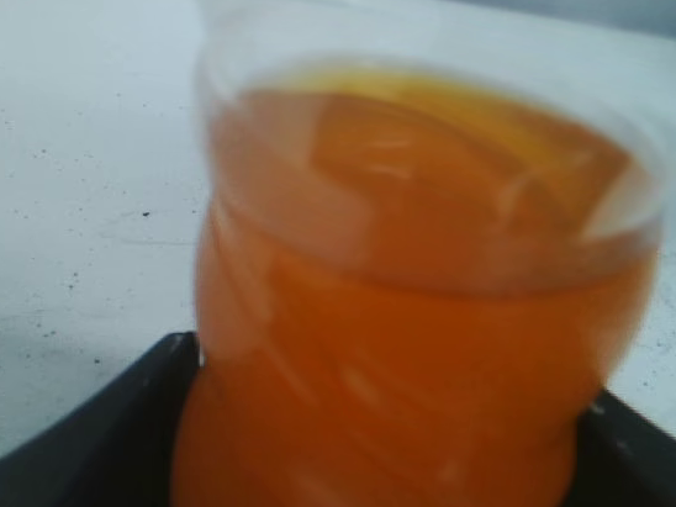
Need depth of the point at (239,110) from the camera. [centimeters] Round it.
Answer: 25cm, roughly.
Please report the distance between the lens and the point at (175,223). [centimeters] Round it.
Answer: Looks like 19cm.
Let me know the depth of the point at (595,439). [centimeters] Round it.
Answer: Estimated at 8cm.
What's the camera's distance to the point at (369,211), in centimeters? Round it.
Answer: Its depth is about 20cm.
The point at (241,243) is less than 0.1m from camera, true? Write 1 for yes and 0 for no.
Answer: 0
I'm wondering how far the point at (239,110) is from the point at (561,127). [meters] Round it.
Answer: Somewhere around 0.15m.
